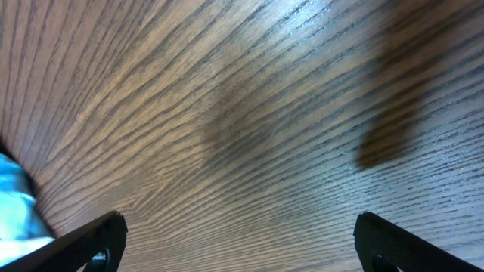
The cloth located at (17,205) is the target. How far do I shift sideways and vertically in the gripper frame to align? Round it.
Left: 23 cm; down: 10 cm

